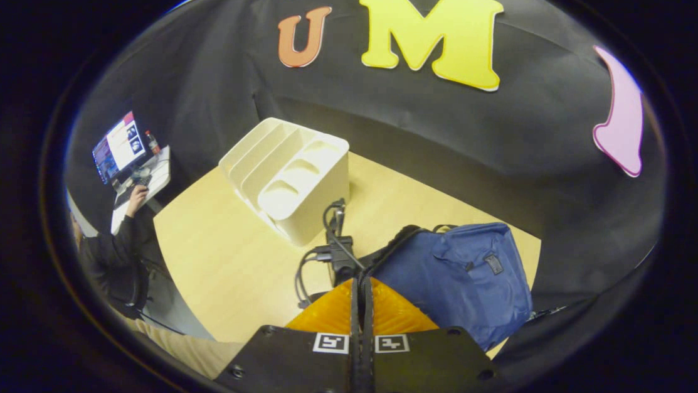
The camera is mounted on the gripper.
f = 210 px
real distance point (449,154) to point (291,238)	0.443 m
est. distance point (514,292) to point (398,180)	0.479 m
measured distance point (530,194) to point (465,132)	0.231 m
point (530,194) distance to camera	0.349 m
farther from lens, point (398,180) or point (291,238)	point (398,180)
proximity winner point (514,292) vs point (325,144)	point (514,292)
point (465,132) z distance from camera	0.392 m
